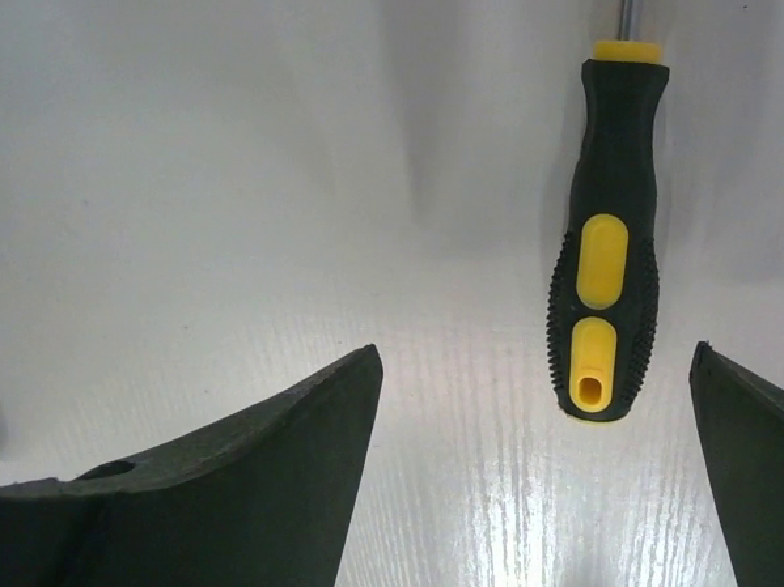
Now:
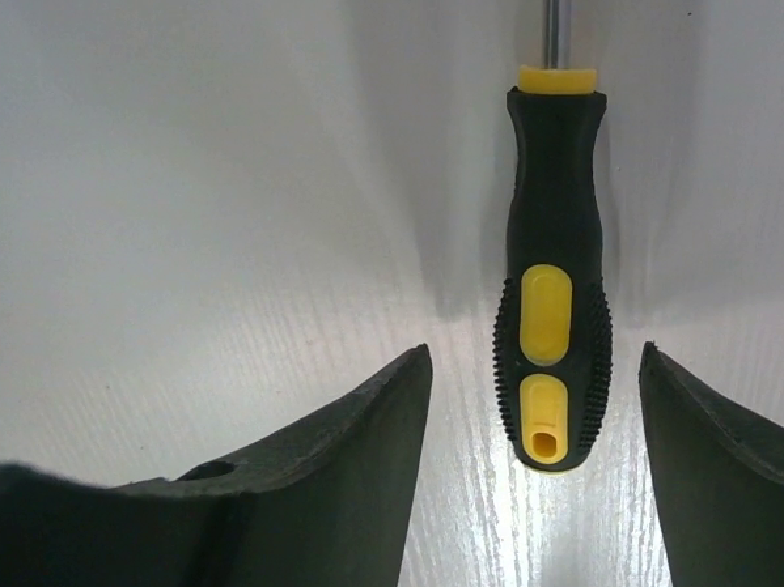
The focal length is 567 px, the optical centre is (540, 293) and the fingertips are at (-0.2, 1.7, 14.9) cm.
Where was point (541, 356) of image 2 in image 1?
[595, 299]
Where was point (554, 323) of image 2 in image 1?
[610, 269]
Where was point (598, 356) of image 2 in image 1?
[648, 305]
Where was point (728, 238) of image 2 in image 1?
[769, 216]
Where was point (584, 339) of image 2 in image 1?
[635, 287]
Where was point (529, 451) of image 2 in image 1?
[574, 398]
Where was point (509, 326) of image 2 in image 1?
[567, 274]
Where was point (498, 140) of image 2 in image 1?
[566, 114]
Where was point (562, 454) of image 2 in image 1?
[606, 402]
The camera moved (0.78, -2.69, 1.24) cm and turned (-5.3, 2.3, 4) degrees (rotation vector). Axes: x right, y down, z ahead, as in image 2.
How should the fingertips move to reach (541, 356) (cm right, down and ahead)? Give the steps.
Match in image 1: (595, 299)
Lens distortion: small
Without the rotation = (595, 299) rotated by (5.3, -2.3, -4) degrees = (571, 243)
Parallax in y = 243 - 356 = -113 px
Pixels from centre = 243 - 293 = -50 px
Depth = (focal length × move down - pixels from centre × move ahead) / parallax = (567 × (-2.69) - (-50) × 1.24) / (-113) = (-1525.23 - (-62)) / (-113) = -1463.23 / (-113) = 12.9 cm
Right of the camera = (x - centre x) × depth / focal length = (541 - 540) × 12.9 / 567 = 0.0 cm
Down from the camera = (y - centre y) × depth / focal length = (356 - 293) × 12.9 / 567 = 1.4 cm
From the fingertips = (right, down, depth) - fingertips = (0.0, 1.4, 12.9) - (-0.2, 1.7, 14.9) = (0.2, -0.3, -2.0) cm
If I closed now, would that point be between the fingertips? maybe
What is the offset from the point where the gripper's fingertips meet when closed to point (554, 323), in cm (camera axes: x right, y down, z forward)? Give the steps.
Match in image 1: (610, 269)
Lens distortion: small
Without the rotation = (610, 269) rotated by (5.3, -2.3, -4) degrees = (584, 212)
Parallax in y = 212 - 323 = -111 px
Pixels from centre = 212 - 293 = -81 px
Depth = (focal length × move down - pixels from centre × move ahead) / parallax = (567 × (-2.69) - (-81) × 1.24) / (-111) = (-1525.23 - (-100.44)) / (-111) = -1424.79 / (-111) = 12.8 cm
Right of the camera = (x - centre x) × depth / focal length = (554 - 540) × 12.8 / 567 = 0.3 cm
Down from the camera = (y - centre y) × depth / focal length = (323 - 293) × 12.8 / 567 = 0.7 cm
From the fingertips = (right, down, depth) - fingertips = (0.3, 0.7, 12.8) - (-0.2, 1.7, 14.9) = (0.5, -1.0, -2.1) cm
If I closed now, would that point be between the fingertips? no
